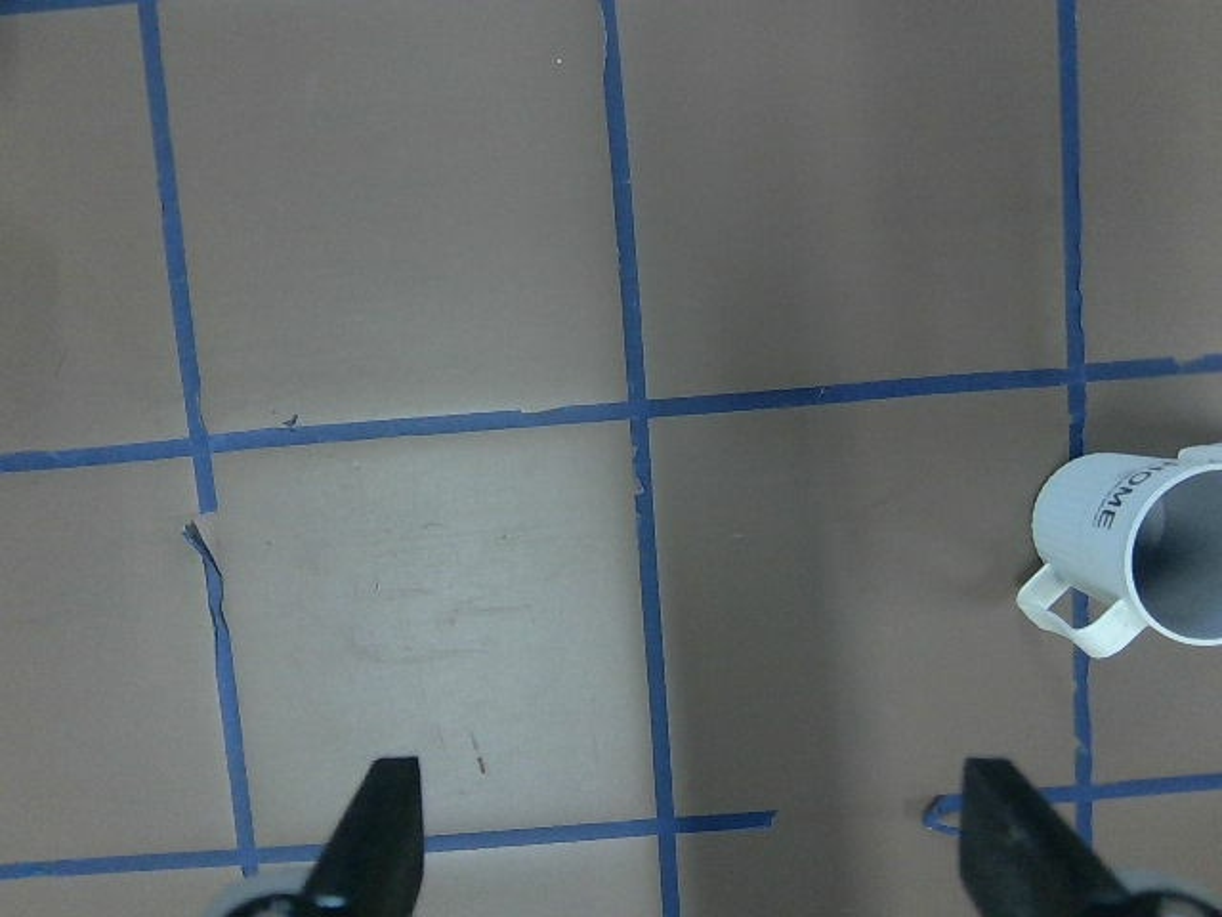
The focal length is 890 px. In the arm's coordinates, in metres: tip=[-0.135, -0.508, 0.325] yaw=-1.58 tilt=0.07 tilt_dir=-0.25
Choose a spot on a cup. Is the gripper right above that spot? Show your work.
Cup: pixel (1127, 526)
Where the gripper would land: (634, 538)
Offset right in the image: about 0.219 m
Offset up in the image: about 0.012 m
Image right, in the arm's axes = (cos(yaw), sin(yaw)) = (cos(-1.58), sin(-1.58)) = (-0.009, -1.000)
Image up, in the arm's axes = (-sin(yaw), cos(yaw)) = (1.000, -0.009)
Move = offset right * image right + offset up * image up = 0.219 * (-0.009, -1.000) + 0.012 * (1.000, -0.009) = (0.010, -0.219) m
New position = tip + move = (-0.135, -0.508) + (0.010, -0.219) = (-0.125, -0.727) m
Length of the move = sqrt(0.010^2 + (-0.219)^2) = 0.219 m
Lined up (within 0.02 m)? 0.219 >= 0.02, so no
